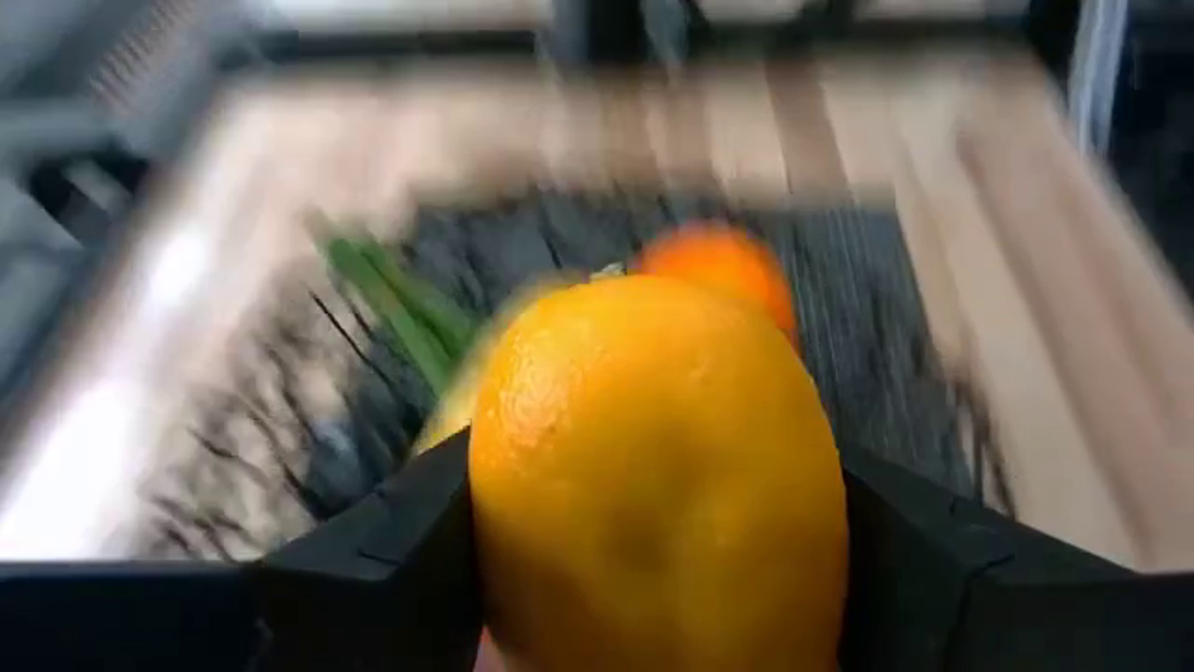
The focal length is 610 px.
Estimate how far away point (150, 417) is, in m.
0.37
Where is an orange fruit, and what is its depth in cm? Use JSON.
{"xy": [657, 469], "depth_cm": 7.2}
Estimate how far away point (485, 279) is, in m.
0.42
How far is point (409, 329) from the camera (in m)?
0.27
